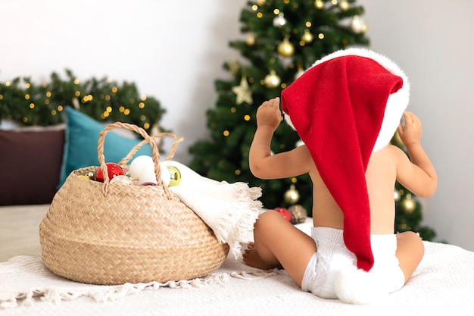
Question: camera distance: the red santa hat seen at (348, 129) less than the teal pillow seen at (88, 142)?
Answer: Yes

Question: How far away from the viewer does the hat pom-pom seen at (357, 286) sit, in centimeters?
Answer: Approx. 153.3 cm

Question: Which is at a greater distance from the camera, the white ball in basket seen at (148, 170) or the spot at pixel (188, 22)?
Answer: The spot at pixel (188, 22)

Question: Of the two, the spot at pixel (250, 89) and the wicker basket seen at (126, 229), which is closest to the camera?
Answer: The wicker basket seen at (126, 229)

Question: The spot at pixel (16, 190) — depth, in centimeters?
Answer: Approx. 259.4 cm

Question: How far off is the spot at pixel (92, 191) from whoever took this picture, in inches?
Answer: Approx. 64.7 in

